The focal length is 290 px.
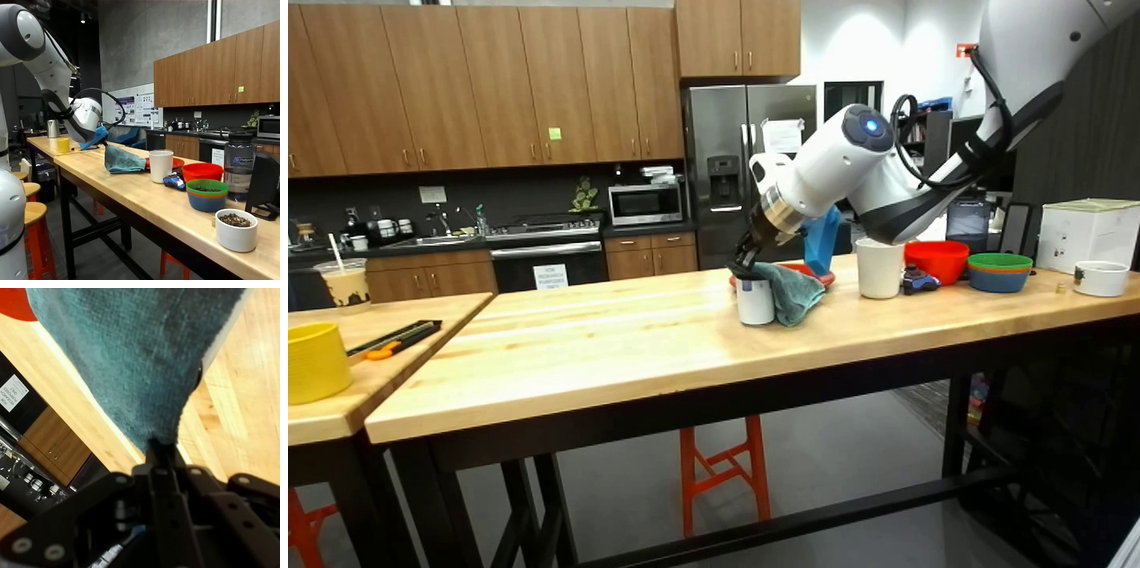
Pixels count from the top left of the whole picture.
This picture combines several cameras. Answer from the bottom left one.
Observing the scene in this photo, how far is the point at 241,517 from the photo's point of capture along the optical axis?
0.310 feet

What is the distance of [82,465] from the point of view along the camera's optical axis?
11.334 ft

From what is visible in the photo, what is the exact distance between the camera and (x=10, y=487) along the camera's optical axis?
3.416 metres

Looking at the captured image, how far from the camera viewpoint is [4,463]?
3.298 metres

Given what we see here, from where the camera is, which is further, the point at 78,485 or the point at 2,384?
the point at 78,485

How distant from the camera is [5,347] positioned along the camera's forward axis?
511mm

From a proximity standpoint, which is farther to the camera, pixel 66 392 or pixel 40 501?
pixel 40 501

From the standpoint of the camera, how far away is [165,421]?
15.6 cm

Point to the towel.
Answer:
[131, 366]

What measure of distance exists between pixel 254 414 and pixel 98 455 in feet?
1.694

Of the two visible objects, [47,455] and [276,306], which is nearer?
[276,306]

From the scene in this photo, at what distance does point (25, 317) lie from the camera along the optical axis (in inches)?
13.34

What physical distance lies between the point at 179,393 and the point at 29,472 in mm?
3721

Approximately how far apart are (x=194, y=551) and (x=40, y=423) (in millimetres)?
3101

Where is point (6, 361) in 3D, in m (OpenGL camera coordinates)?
(-1.279, 0.637, -2.619)

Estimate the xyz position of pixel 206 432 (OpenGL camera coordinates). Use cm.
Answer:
(8.4, -0.5, -37.8)

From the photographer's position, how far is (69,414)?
622 millimetres

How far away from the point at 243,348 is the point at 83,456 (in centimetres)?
332.9
